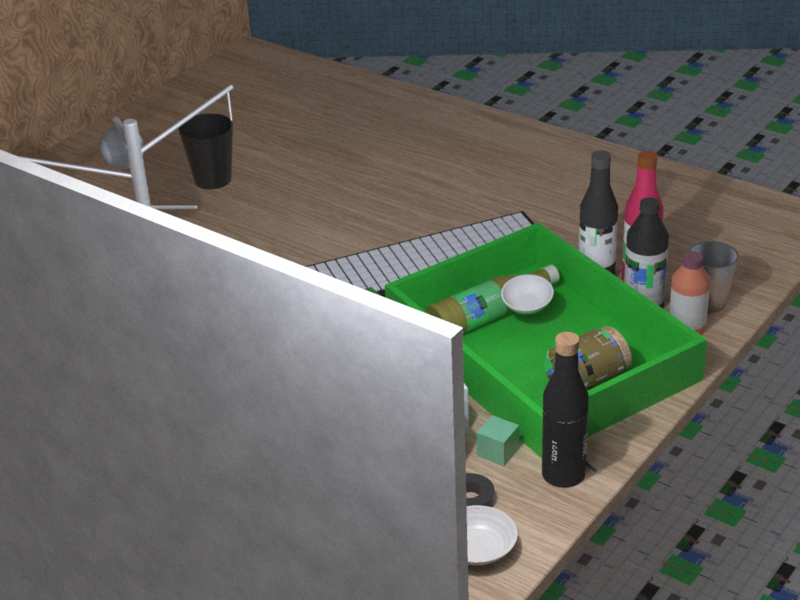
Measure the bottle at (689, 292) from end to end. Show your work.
Actual size: about 11.7 cm
Endpoints: (686, 325), (693, 251)
Size in pixels = sqrt((693 - 686)^2 + (325 - 251)^2) = 74 px
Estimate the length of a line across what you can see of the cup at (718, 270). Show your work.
Actual size: about 9.3 cm
Endpoints: (710, 242), (727, 298)
Size in pixels = sqrt((727 - 710)^2 + (298 - 242)^2) = 59 px
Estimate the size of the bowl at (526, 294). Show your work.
Actual size: about 8.0 cm
Endpoints: (501, 294), (552, 294)
Size in pixels = 552 - 501 = 51 px
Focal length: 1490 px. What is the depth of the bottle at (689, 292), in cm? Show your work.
Distance = focal length * actual size / size in pixels = 1490 * 11.7 / 74 = 235.6 cm
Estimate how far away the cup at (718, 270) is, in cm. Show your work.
Distance = focal length * actual size / size in pixels = 1490 * 9.3 / 59 = 234.9 cm
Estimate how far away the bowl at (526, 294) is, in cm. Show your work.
Distance = focal length * actual size / size in pixels = 1490 * 8.0 / 51 = 233.7 cm
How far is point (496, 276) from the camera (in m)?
2.435
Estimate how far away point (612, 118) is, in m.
4.240
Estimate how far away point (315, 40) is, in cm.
460.5
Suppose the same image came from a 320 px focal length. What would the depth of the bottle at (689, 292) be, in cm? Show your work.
Distance = focal length * actual size / size in pixels = 320 * 11.7 / 74 = 50.6 cm
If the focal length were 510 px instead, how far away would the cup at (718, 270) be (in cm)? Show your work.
Distance = focal length * actual size / size in pixels = 510 * 9.3 / 59 = 80.4 cm
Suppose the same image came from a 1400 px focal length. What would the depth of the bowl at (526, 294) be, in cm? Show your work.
Distance = focal length * actual size / size in pixels = 1400 * 8.0 / 51 = 219.6 cm
